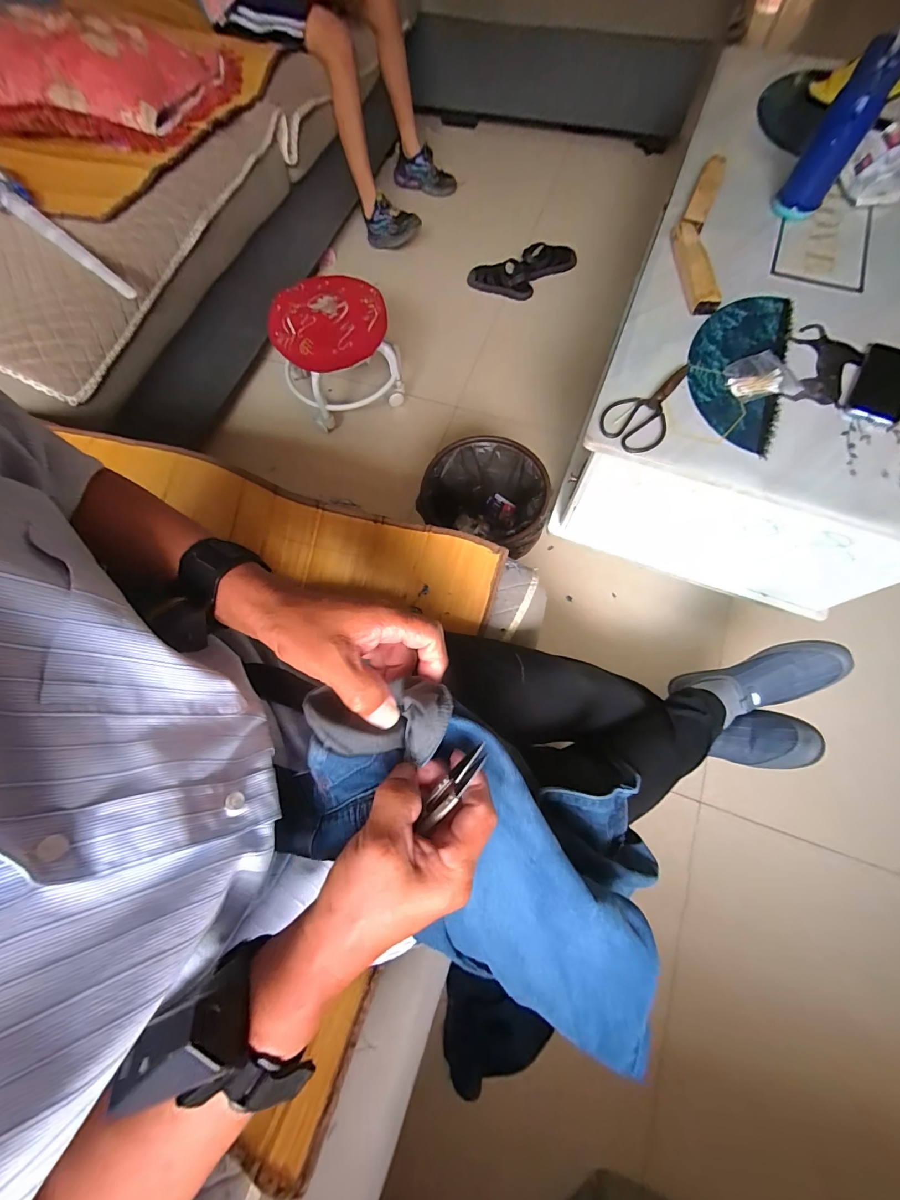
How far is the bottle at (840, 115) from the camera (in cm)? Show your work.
Endpoints: (899, 31), (781, 218)
True size ≈ 38.0 cm
Size in the image = √((899 - 781)² + (218 - 31)²) = 221 px
Focal length ≈ 400 px
Distance from the camera = focal length · true size / size in the image = 400 · 38.0 / 221 = 68.8 cm
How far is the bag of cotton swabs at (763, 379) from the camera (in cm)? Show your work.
Endpoints: (726, 386), (799, 382)
True size ≈ 12.0 cm
Size in the image = √((799 - 726)² + (386 - 382)²) = 73 px
Distance from the camera = focal length · true size / size in the image = 400 · 12.0 / 73 = 65.8 cm
